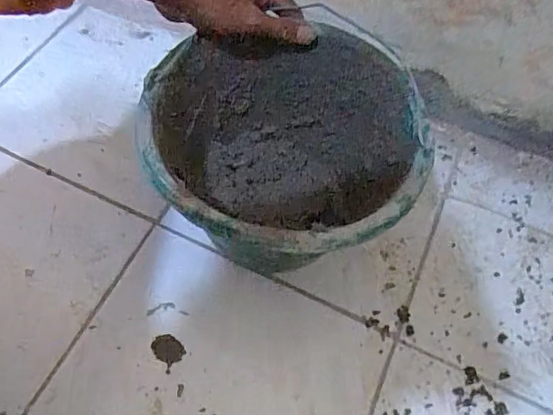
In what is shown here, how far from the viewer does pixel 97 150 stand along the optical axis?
65.9cm

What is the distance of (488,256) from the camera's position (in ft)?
2.055

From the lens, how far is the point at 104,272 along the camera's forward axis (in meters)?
0.570

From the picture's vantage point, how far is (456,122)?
715 mm

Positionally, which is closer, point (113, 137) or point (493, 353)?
point (493, 353)

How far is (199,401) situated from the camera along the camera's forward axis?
20.03 inches

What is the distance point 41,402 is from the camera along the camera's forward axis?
493mm

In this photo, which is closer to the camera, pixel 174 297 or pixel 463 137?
pixel 174 297

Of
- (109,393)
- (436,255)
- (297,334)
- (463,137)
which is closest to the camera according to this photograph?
(109,393)

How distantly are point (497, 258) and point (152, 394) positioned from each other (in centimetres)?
42.6

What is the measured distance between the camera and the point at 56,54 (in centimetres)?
76.3

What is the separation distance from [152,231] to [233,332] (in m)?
0.153

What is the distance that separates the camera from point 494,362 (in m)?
0.556

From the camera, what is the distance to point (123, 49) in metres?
0.770

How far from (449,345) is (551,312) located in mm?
133

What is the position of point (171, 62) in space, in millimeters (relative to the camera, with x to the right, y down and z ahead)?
(-104, -144, 504)

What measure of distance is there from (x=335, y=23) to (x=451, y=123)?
0.838 feet

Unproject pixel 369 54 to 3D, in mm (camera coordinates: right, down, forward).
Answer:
(99, -164, 551)

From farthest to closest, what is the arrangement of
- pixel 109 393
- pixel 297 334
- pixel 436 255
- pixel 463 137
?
pixel 463 137 → pixel 436 255 → pixel 297 334 → pixel 109 393

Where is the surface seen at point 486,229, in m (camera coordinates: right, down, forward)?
(0.262, 0.028, 0.647)

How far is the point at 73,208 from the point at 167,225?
0.121 meters

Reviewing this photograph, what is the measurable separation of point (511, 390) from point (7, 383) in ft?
1.684

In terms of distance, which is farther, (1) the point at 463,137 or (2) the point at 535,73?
(1) the point at 463,137
